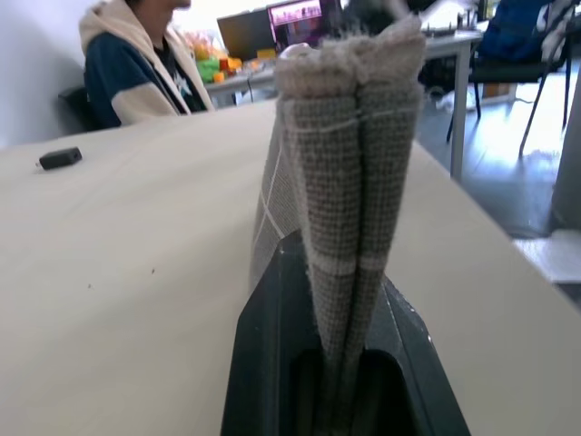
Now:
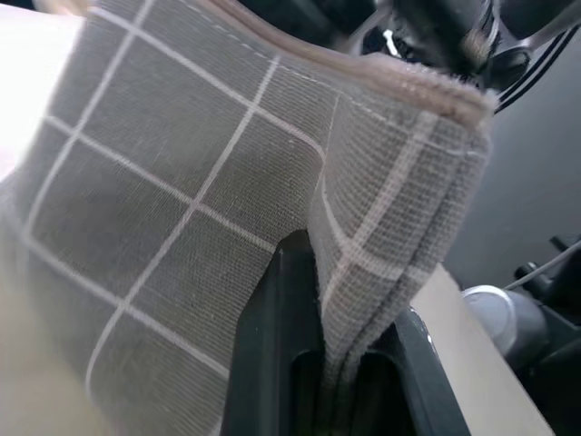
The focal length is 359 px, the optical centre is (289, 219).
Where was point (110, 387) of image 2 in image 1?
out of view
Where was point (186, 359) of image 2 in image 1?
out of view
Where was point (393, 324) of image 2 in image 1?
on the gripper
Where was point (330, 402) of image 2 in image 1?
on the gripper
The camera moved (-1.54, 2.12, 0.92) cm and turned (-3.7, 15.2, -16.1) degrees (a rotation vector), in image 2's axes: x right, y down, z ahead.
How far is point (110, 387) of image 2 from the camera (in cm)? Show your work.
In image 1: out of view, so can't triangulate
Depth by eye ~ 8.7 cm
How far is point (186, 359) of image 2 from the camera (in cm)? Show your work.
In image 1: out of view, so can't triangulate
Depth by eye ~ 8.5 cm
